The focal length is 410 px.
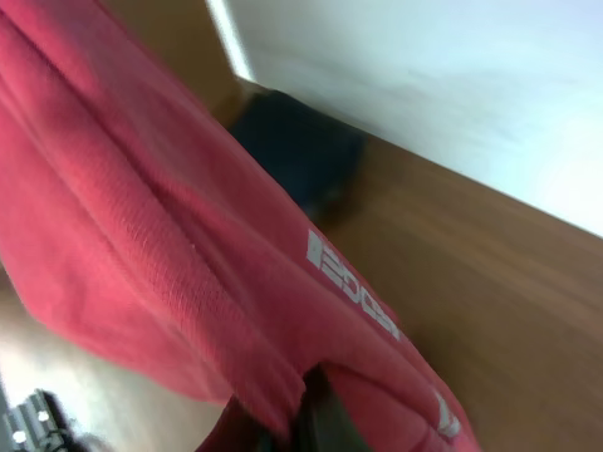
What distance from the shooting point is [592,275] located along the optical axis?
56.8 centimetres

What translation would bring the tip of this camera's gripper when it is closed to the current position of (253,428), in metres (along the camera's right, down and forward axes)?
(-0.003, -0.005, -0.035)

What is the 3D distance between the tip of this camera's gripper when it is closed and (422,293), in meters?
0.55

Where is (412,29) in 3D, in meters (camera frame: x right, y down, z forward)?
(0.159, -0.282, 0.589)

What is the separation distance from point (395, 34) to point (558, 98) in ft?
0.80

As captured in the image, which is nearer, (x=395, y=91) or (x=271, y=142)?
(x=395, y=91)

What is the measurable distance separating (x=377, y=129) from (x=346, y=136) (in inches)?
4.27

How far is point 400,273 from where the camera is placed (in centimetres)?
63.3

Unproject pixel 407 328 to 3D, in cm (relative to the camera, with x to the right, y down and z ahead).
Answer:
(14.8, 14.4, 57.8)

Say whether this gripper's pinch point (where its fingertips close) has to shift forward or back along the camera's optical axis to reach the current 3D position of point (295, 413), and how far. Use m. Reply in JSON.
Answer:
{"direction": "back", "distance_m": 0.026}

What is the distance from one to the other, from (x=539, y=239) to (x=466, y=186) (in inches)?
5.61

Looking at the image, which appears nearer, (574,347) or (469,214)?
(574,347)

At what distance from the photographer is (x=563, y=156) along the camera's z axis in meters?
0.56

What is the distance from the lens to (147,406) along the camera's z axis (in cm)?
58.7

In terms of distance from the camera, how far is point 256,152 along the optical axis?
0.76 meters

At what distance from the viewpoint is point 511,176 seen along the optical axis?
0.64 m

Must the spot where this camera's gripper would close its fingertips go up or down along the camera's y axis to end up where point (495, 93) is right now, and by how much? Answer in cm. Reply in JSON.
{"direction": "up", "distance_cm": 21.5}

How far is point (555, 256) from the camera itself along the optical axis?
59.7cm

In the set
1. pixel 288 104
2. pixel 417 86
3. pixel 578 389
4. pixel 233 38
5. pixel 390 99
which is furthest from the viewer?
pixel 233 38

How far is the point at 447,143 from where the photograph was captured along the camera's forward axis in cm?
69.7

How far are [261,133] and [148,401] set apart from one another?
505 millimetres

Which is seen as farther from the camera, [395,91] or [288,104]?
[288,104]

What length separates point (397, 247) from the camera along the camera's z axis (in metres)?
0.66

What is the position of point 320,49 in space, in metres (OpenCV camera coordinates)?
(0.036, -0.331, 0.764)

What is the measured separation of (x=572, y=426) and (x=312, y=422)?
0.55m

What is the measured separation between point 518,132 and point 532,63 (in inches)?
4.24

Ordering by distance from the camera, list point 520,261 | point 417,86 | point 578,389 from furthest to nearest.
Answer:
point 417,86 → point 520,261 → point 578,389
